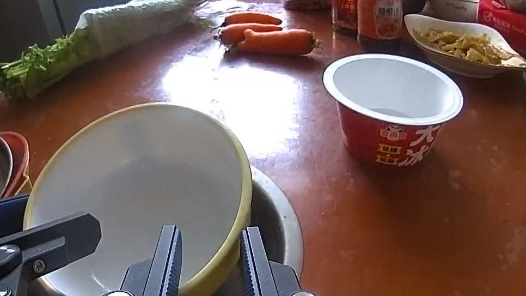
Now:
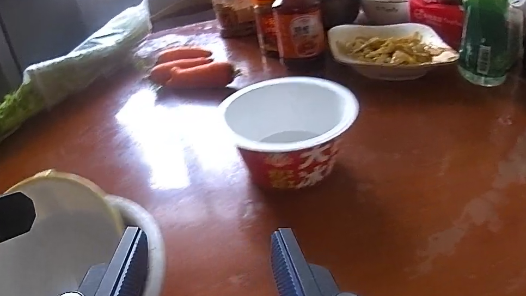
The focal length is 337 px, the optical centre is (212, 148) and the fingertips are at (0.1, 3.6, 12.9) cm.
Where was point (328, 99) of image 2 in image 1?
[432, 82]
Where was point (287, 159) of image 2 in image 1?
[402, 134]
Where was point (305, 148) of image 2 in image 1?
[421, 125]
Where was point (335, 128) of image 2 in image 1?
[445, 112]
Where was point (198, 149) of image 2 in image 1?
[274, 116]
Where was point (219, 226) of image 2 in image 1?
[322, 197]
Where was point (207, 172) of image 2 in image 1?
[289, 140]
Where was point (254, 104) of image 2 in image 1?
[360, 75]
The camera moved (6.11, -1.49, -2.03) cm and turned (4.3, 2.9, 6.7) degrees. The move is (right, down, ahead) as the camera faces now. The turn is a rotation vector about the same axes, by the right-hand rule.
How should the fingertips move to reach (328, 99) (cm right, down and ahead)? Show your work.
Same point in image 1: (432, 82)
Lens distortion: too large to triangulate
Estimated depth ≈ 26.5 cm
Right of the camera ≈ 9.5 cm
Down from the camera ≈ -4.1 cm
From the fingertips = (right, down, depth) - fingertips = (9.5, -4.1, 26.5) - (0.1, 3.6, 12.9) = (9.4, -7.7, 13.6) cm
Would the fingertips close on that exact spot? no
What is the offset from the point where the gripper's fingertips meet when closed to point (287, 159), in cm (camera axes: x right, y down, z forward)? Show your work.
Same point in image 1: (402, 134)
Lens distortion: too large to triangulate
Estimated depth ≈ 22.0 cm
Right of the camera = (x - centre x) · depth / focal length = (287 - 212) · 22.0 / 337 = 4.9 cm
Down from the camera = (y - centre y) · depth / focal length = (159 - 148) · 22.0 / 337 = 0.7 cm
From the fingertips = (right, down, depth) - fingertips = (4.9, 0.7, 22.0) - (0.1, 3.6, 12.9) = (4.8, -2.9, 9.1) cm
Would the fingertips close on that exact spot? no
